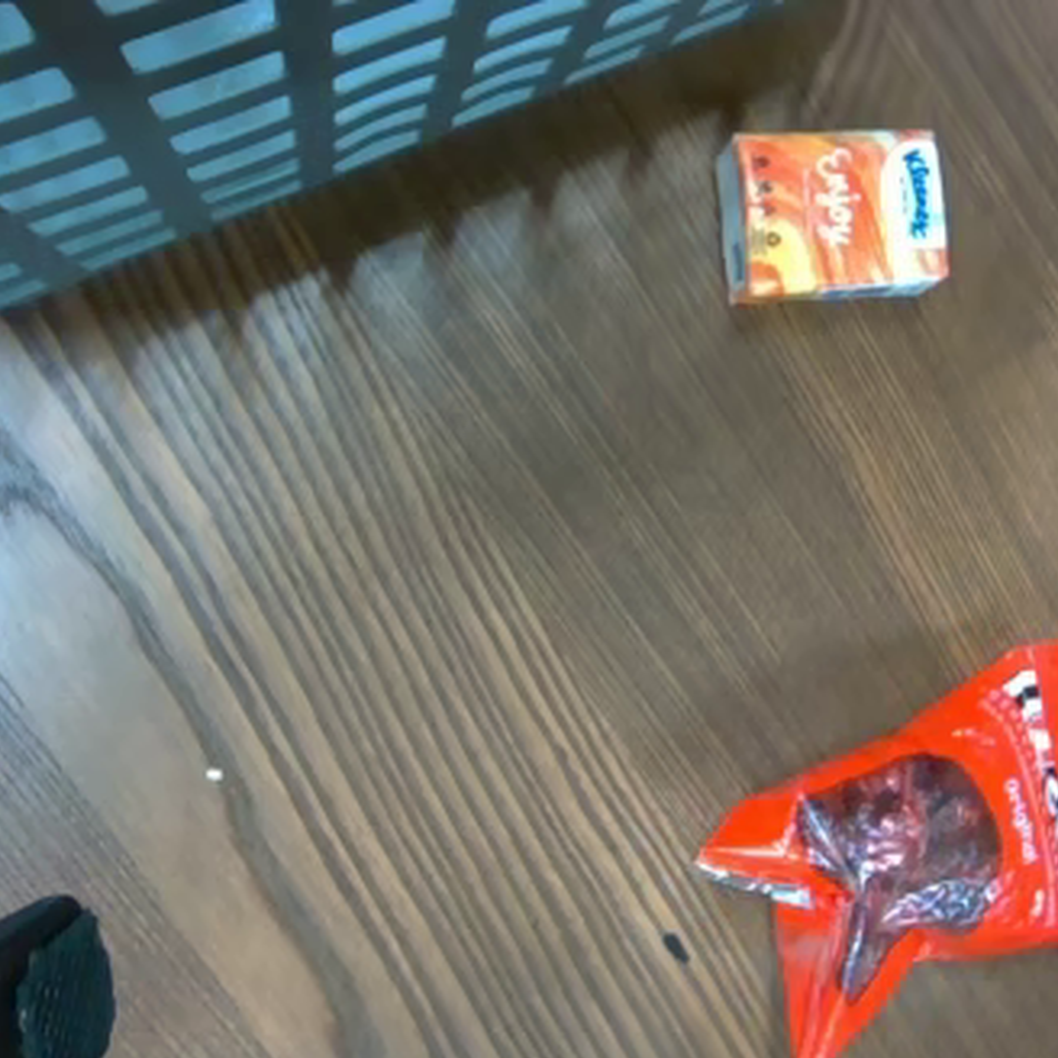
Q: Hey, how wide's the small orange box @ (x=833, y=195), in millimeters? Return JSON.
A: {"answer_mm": 53}
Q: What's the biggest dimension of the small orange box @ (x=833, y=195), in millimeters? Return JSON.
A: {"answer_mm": 77}
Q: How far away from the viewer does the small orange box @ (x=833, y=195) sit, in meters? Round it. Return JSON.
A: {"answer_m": 0.35}
